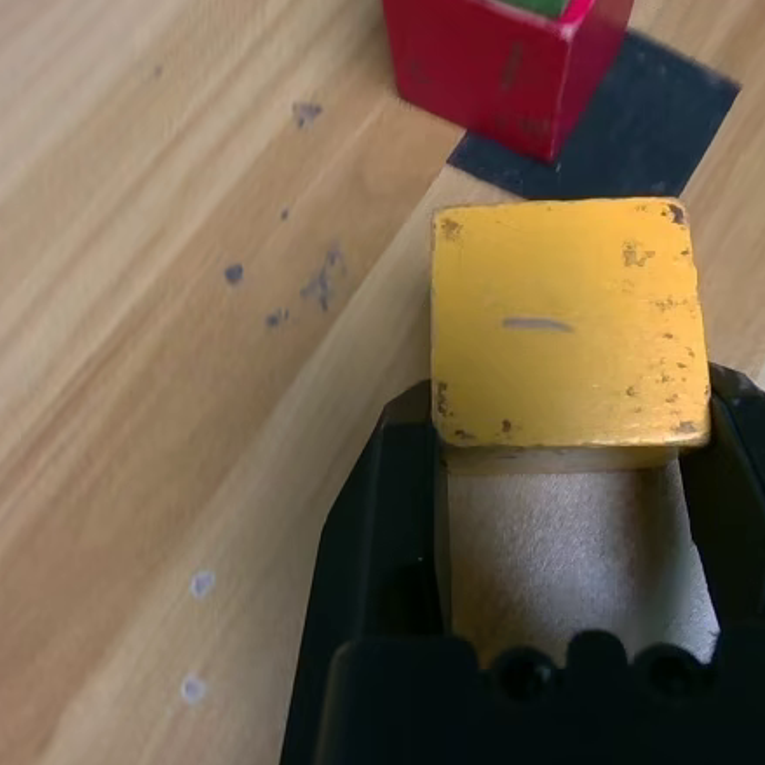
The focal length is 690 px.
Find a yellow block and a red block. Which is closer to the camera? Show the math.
Yellow block: pixel (570, 330), depth: about 11.0 cm
Red block: pixel (500, 51), depth: about 13.1 cm
Compare the depths: 11.0 < 13.1
Closer to the camera: yellow block
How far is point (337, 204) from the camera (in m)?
0.150
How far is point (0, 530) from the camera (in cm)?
13.2
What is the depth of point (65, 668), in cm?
12.3
